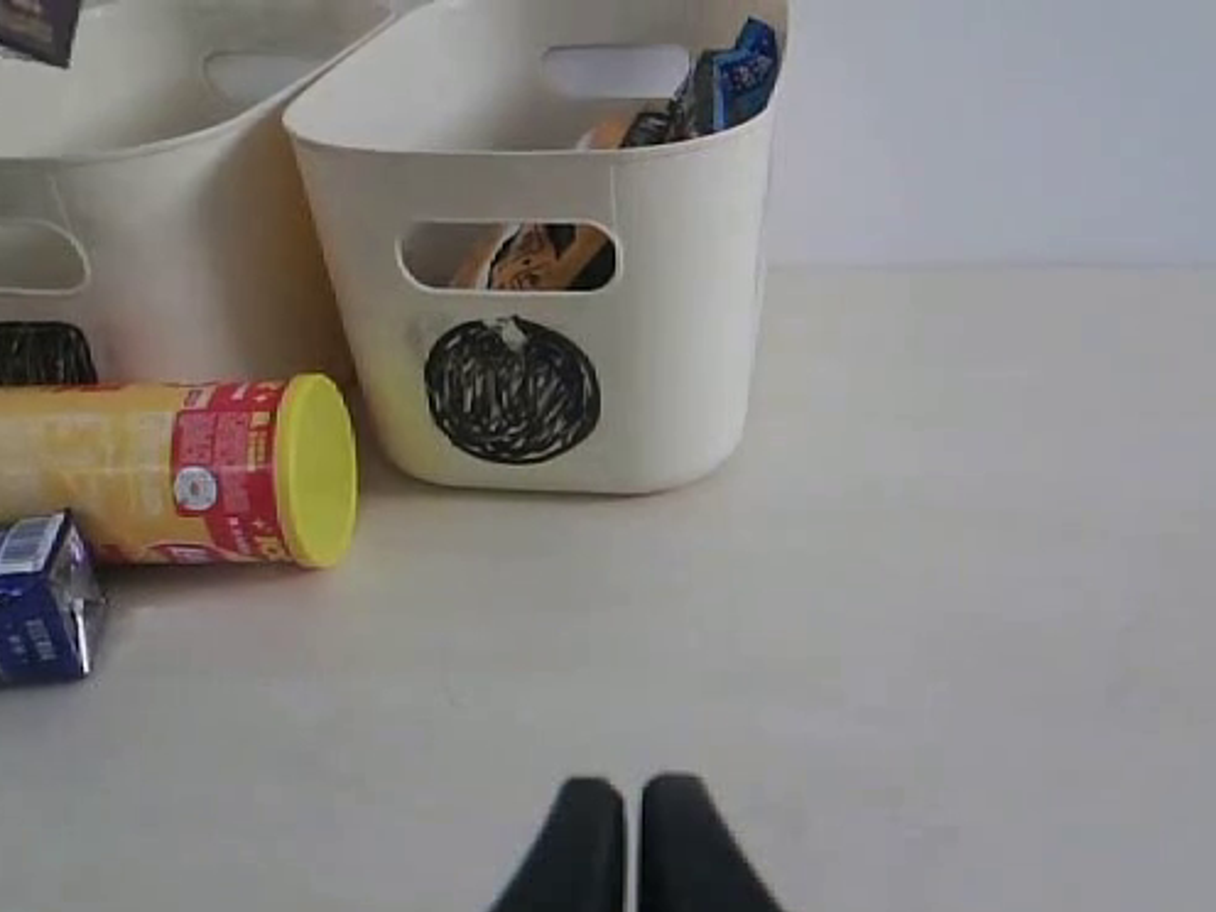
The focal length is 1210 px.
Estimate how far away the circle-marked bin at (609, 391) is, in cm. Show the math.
Actual span: about 16.1 cm
Edge pixels: (324, 246), (761, 246)
Span in pixels = 761 - 324 = 437 px
Depth = focal length * actual span / span in pixels = 1210 * 16.1 / 437 = 44.6 cm
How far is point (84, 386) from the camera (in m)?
0.449
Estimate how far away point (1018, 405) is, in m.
0.531
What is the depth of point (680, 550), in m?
0.457
